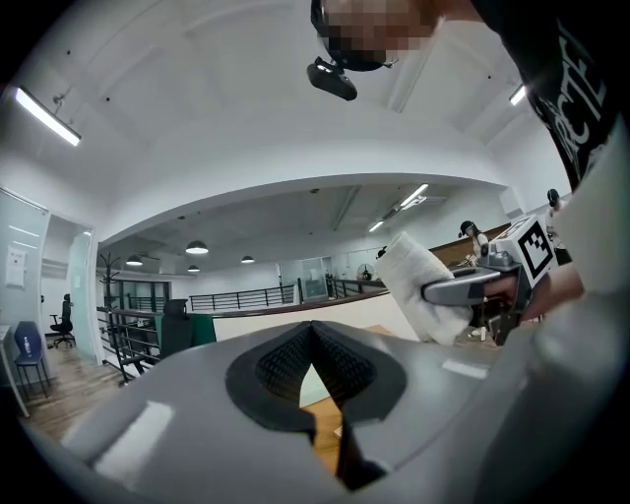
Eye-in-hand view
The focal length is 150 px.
In terms of distance from the camera, by what margin does the point at (445, 230) exceed the point at (275, 175)? Roughly is fine.

269 centimeters

In this photo, does the point at (310, 285) lie less than 300 centimeters from the point the shot was taken from? Write 1 for yes and 0 for no.

0

How far is the point at (318, 182) from where the picture was taken? Roughly is fine.

141 centimeters

If I drew a straight line from the point at (318, 182) to the point at (283, 281), how long would it be? Roughly is fine.

487 centimeters

